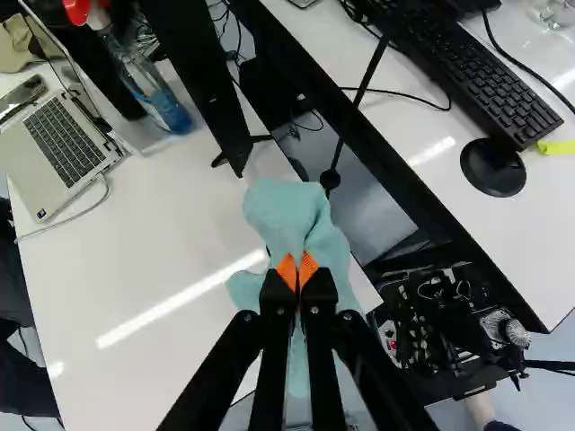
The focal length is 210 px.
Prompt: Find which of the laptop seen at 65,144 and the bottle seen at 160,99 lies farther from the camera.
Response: The laptop.

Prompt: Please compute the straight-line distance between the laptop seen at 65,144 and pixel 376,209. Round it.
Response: 130 cm.

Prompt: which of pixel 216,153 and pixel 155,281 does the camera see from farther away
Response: Pixel 216,153.

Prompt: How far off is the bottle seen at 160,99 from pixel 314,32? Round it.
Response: 32 cm.

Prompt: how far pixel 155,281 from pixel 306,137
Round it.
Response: 126 cm.

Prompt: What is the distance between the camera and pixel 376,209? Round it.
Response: 128 cm.

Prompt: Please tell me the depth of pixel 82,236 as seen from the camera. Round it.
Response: 44 cm.

